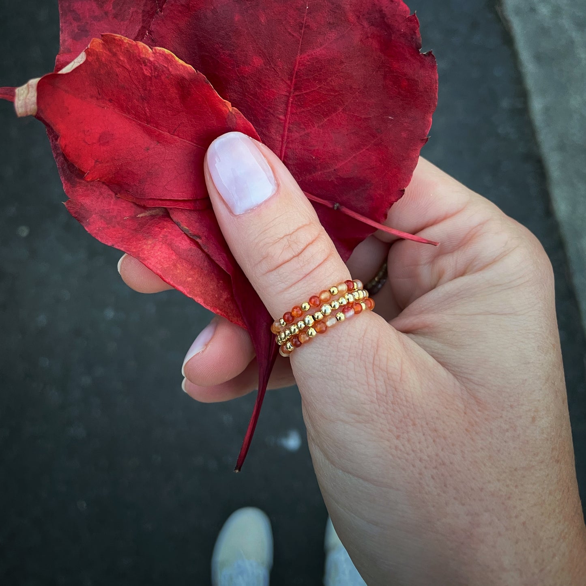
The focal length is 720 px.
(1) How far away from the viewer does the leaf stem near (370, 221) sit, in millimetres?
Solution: around 161 millimetres
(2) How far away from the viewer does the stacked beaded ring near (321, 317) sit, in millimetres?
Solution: around 161 millimetres
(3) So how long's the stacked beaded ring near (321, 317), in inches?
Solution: around 0.9 inches
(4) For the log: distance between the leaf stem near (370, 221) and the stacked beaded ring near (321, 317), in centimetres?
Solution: around 2.4 centimetres
